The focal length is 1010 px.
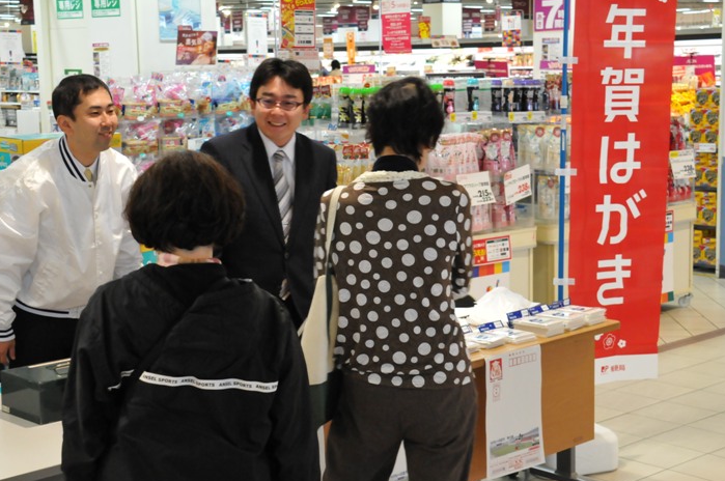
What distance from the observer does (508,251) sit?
6165 mm

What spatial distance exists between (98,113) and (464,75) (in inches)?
434

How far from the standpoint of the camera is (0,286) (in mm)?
3630

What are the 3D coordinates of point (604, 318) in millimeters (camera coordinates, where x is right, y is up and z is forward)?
(1037, -336, 4371)

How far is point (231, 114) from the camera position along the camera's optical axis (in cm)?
632

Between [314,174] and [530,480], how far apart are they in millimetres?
2035

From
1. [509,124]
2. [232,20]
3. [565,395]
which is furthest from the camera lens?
[232,20]

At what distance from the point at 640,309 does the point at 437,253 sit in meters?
2.41

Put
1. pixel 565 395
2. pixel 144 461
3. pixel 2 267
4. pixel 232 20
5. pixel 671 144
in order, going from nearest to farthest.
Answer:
pixel 144 461, pixel 2 267, pixel 565 395, pixel 671 144, pixel 232 20

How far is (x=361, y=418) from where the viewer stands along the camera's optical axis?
2800 millimetres

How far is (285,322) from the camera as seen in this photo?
2137 millimetres

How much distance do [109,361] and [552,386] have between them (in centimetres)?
254

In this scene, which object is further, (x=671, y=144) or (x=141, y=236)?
(x=671, y=144)

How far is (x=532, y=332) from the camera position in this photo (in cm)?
411

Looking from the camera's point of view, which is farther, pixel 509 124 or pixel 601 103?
pixel 509 124

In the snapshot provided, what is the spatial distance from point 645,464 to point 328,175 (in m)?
2.44

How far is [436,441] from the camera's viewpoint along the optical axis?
2.81 m

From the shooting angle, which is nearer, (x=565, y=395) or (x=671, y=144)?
(x=565, y=395)

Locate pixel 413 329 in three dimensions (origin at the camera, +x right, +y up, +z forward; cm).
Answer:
(14, -24, 273)

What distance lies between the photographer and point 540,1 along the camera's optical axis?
38.8ft

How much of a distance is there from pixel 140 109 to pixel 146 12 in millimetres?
1601

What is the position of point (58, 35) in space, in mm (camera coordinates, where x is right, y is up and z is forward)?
(-2392, 1613, 7937)

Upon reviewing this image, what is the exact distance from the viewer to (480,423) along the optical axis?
389 cm
